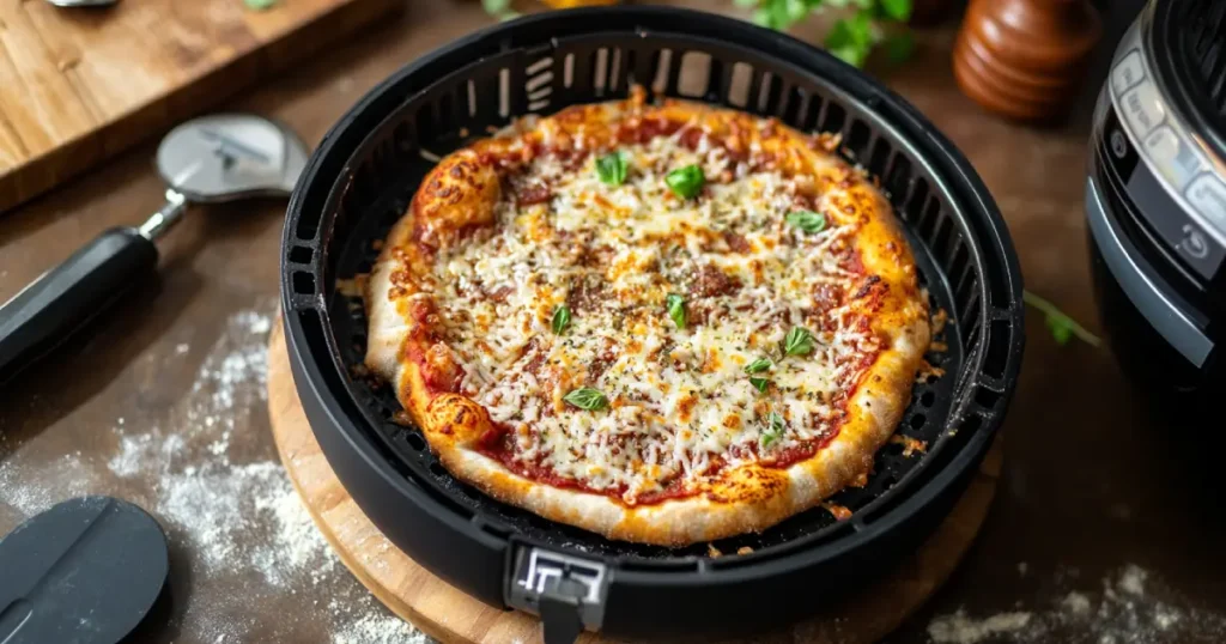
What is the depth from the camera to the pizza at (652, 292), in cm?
52.6
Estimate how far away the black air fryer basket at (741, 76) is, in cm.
51.1
